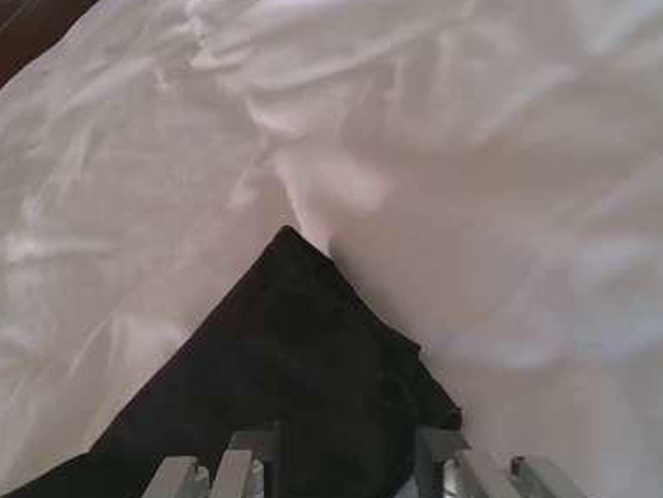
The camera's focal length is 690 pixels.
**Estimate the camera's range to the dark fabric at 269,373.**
I'd say 30.6 centimetres.

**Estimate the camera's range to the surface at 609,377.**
I'd say 21.5 centimetres.

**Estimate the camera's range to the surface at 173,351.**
I'd say 39.0 centimetres.

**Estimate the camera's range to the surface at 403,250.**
I'd say 31.5 centimetres.

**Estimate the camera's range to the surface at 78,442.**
I'd say 39.0 centimetres.

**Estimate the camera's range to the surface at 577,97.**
I'd say 30.0 centimetres.

